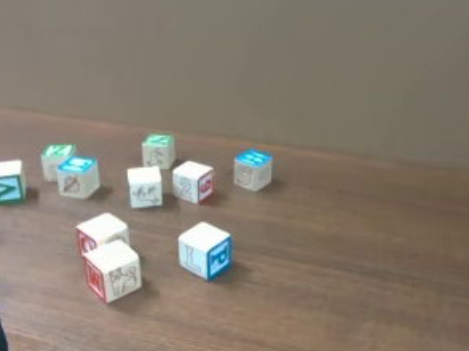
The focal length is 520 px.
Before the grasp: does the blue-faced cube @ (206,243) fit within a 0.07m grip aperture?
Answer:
Yes
